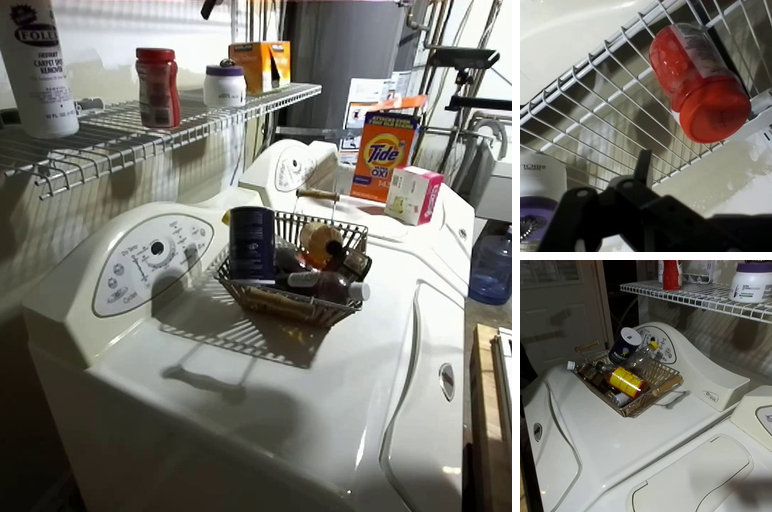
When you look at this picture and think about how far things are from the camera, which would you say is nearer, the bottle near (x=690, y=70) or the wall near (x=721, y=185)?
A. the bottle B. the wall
A
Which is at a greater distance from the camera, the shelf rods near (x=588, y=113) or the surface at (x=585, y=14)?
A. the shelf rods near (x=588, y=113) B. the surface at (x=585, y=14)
B
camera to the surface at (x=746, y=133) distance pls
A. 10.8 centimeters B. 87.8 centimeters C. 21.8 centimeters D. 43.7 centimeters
D
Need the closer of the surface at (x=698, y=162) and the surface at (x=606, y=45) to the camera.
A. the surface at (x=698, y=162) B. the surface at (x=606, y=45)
B
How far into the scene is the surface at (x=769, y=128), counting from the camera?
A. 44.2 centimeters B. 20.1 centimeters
A
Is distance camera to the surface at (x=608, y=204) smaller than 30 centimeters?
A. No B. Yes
B
